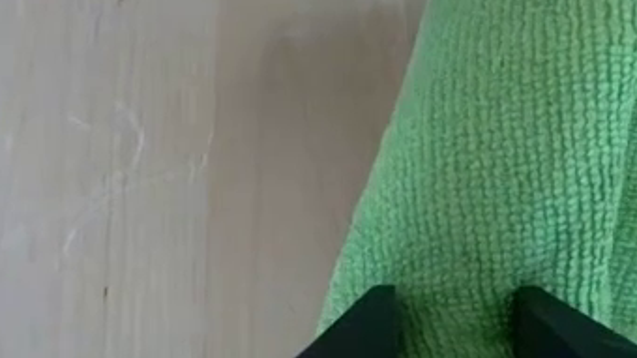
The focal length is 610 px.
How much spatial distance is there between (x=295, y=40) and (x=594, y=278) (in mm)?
90

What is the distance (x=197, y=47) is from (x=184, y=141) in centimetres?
2.5

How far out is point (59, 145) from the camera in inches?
5.72

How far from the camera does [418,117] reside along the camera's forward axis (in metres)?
0.11

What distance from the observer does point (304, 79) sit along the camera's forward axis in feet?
0.48

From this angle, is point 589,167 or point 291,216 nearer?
point 589,167

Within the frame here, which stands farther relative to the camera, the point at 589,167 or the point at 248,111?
the point at 248,111

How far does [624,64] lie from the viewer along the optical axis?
0.10 m

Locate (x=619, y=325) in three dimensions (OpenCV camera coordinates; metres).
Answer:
(0.056, 0.027, 0.107)

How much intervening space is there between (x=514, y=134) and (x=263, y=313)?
0.199 feet

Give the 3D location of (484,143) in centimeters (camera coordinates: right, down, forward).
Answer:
(2.8, -0.6, 10.2)

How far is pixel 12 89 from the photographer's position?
0.15m

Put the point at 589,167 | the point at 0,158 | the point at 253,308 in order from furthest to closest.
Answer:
the point at 0,158 → the point at 253,308 → the point at 589,167

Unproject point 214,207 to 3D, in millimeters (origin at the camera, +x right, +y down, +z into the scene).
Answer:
(-22, 6, 135)

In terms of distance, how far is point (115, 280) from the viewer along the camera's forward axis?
0.13 metres

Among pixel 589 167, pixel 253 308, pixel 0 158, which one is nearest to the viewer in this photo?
pixel 589 167

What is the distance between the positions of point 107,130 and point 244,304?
5.3 centimetres

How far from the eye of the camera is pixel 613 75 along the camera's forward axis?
0.337 ft

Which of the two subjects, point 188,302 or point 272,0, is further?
point 272,0

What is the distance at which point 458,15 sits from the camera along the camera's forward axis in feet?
0.38

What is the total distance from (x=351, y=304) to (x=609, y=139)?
5.3 centimetres

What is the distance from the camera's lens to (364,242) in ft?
0.34
